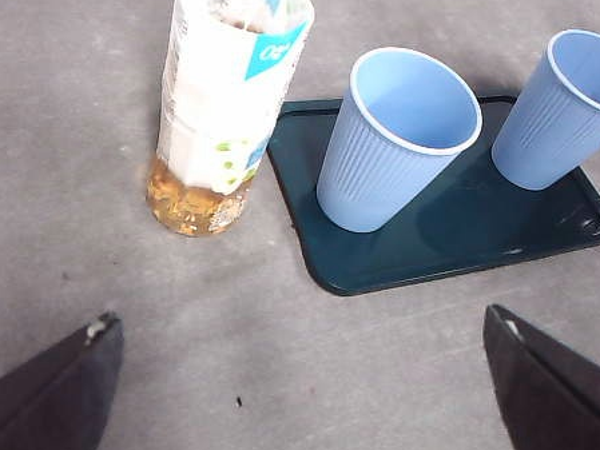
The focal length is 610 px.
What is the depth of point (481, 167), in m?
0.488
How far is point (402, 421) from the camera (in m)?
0.355
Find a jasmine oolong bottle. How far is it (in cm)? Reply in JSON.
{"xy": [227, 74], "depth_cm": 26.7}
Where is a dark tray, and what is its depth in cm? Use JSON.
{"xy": [455, 227], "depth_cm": 44.4}
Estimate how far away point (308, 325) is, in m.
0.373
